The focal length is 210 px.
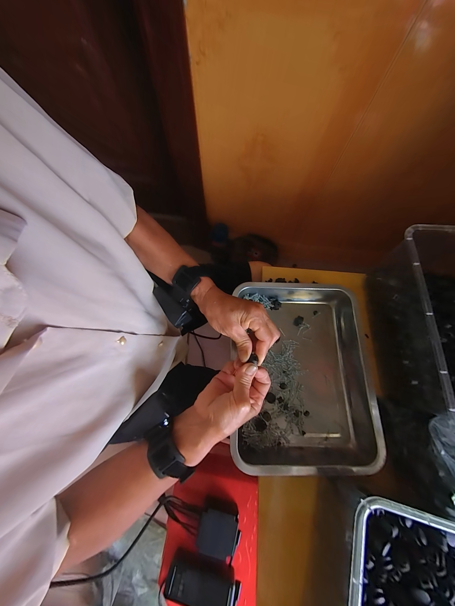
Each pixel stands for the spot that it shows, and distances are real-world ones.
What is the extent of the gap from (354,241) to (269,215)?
40.3cm

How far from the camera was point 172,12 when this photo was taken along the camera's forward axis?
36.0 cm

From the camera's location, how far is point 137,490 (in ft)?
0.79

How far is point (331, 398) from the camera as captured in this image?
1.284 ft

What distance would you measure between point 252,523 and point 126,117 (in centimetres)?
122.7

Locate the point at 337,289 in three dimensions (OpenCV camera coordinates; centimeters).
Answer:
(21.6, -2.6, 40.8)

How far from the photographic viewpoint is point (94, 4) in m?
0.48

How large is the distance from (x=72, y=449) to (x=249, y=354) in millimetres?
208

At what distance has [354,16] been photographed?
1.089 feet

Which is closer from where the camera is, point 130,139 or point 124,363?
point 124,363

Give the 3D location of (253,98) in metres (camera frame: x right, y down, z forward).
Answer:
(0.057, -0.453, 0.459)

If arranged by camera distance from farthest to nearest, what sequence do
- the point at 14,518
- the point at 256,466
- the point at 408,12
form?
the point at 408,12
the point at 256,466
the point at 14,518

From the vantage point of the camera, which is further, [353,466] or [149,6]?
[149,6]

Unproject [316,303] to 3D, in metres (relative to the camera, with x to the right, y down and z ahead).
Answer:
(0.189, 0.002, 0.437)

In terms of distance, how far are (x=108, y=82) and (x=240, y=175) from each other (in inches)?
18.60

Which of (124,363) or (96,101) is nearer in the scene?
(124,363)

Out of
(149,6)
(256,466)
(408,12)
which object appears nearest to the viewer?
(256,466)

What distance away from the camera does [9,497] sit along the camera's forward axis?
6.00 inches

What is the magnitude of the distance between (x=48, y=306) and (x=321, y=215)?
2.956 ft

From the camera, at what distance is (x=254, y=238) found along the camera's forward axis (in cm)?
92.4

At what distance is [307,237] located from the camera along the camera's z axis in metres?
0.92

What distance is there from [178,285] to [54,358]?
0.528ft

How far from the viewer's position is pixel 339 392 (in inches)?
15.49
